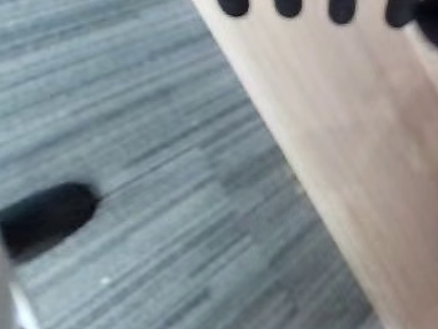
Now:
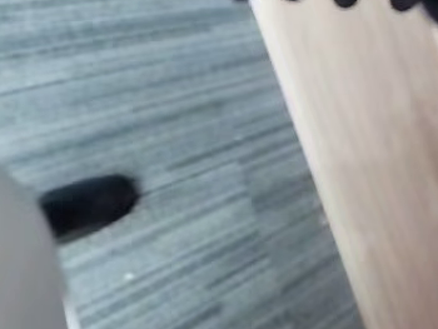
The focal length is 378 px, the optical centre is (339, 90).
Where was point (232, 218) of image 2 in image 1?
[203, 204]
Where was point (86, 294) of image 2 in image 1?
[64, 306]
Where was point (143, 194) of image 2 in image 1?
[102, 197]
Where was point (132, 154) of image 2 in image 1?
[81, 159]
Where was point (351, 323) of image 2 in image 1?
[342, 279]
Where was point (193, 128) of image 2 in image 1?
[144, 121]
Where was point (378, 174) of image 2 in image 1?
[346, 134]
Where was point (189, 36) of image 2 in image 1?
[120, 26]
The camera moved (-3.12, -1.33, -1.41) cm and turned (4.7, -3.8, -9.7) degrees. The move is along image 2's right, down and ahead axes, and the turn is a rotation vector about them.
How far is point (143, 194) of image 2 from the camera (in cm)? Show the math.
Match in image 1: (102, 197)
Lens distortion: small
Corrected for the turn = (102, 197) rotated by (-4.7, 3.8, 9.7) degrees = (114, 187)
Shift in x = 114 − 143 = -29 px
Pixels from centre = 114 − 339 = -225 px
Depth = (focal length × move right − pixels from centre × move ahead) / shift = (378 × (-3.12) − (-225) × (-1.41)) / (-29) = (-1179.36 − 317.25) / (-29) = -1496.61 / (-29) = 51.6 cm
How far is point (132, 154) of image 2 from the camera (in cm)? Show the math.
Match in image 1: (81, 159)
Lens distortion: small
Corrected for the turn = (81, 159) rotated by (-4.7, 3.8, 9.7) degrees = (103, 146)
Shift in x = 103 − 132 = -29 px
Pixels from centre = 103 − 339 = -236 px
Depth = (focal length × move right − pixels from centre × move ahead) / shift = (378 × (-3.12) − (-236) × (-1.41)) / (-29) = (-1179.36 − 332.76) / (-29) = -1512.12 / (-29) = 52.1 cm
